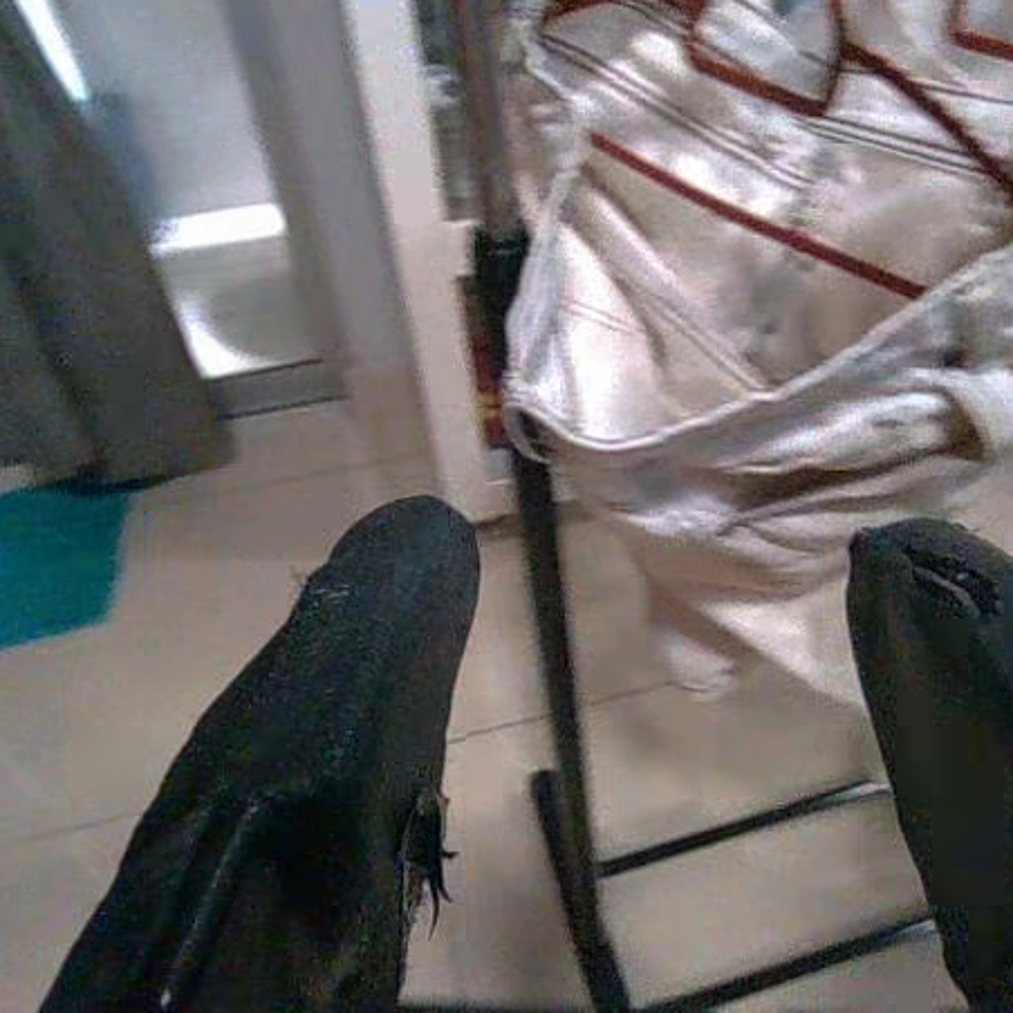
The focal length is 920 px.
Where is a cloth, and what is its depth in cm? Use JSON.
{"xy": [745, 406], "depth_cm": 35.7}
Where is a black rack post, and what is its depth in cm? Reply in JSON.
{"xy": [487, 106], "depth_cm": 36.5}
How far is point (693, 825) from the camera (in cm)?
91.4
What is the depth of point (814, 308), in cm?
47.6
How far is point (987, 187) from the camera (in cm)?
43.4
